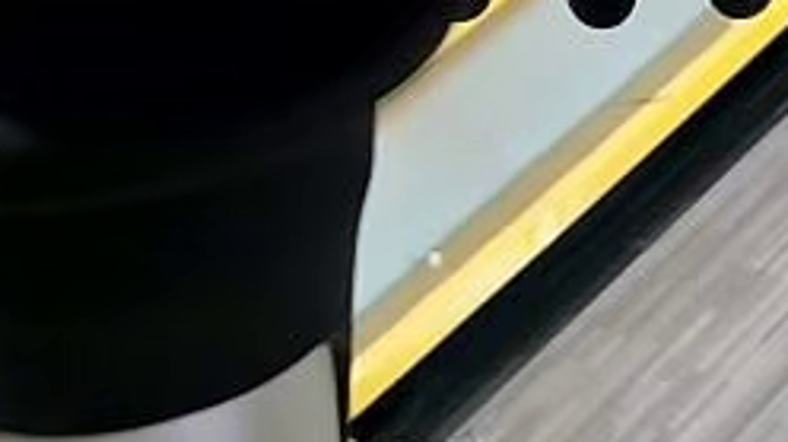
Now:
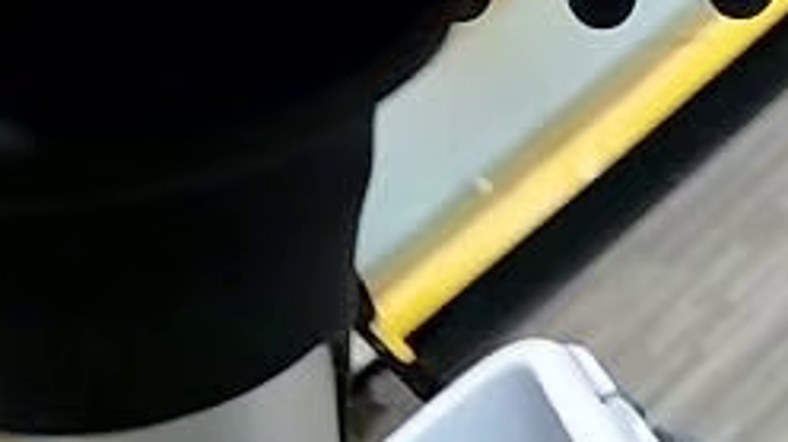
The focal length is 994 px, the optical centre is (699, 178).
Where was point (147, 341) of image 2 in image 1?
on the gripper
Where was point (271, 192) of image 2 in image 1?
on the gripper
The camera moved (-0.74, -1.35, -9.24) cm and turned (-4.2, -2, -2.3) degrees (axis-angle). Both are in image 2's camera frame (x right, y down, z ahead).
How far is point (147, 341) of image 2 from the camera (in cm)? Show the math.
In image 1: it moves with the camera, so can't triangulate
Depth ~ 5.9 cm
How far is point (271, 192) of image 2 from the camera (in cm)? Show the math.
In image 1: it moves with the camera, so can't triangulate
Depth ~ 5.9 cm
